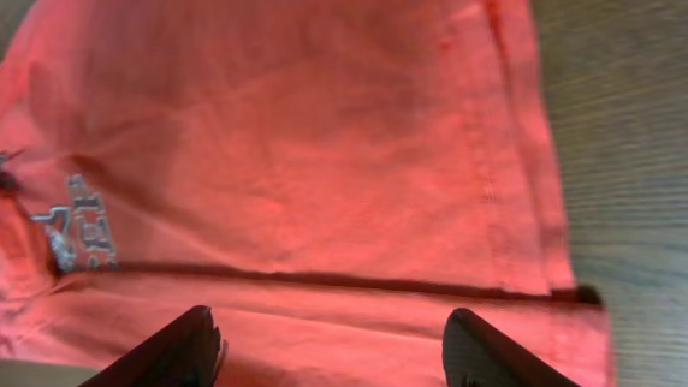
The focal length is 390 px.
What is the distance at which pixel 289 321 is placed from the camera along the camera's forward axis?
24.4cm

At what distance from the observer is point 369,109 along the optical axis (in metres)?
0.19

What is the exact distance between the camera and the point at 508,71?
0.513 ft

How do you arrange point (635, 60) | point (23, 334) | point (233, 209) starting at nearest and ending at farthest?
point (635, 60)
point (233, 209)
point (23, 334)

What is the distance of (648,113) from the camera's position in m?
0.14

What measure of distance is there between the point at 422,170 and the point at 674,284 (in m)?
0.10

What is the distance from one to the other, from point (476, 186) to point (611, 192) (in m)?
0.05

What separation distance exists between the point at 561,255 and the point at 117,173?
0.30 meters

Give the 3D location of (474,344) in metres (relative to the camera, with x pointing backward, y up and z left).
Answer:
(-0.079, -0.030, -0.026)

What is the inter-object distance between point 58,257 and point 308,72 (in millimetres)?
350

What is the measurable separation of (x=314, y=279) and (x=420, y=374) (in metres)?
0.08

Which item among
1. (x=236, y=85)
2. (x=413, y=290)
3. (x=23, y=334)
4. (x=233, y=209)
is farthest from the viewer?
(x=23, y=334)

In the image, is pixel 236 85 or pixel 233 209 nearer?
pixel 236 85

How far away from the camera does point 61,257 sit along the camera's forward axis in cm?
37.7

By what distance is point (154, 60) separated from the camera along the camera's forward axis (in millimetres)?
254

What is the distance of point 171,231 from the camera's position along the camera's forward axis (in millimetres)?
283

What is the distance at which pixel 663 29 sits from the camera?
132 millimetres

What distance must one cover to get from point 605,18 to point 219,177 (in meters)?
0.21

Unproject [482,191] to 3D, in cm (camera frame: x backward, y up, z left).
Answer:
(-17.2, 0.1, -6.0)

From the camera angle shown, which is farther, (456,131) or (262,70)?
(262,70)

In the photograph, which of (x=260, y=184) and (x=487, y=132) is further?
(x=260, y=184)

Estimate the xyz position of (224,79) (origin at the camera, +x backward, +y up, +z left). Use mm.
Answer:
(-228, 68, 71)

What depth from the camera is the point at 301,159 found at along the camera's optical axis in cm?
21.4
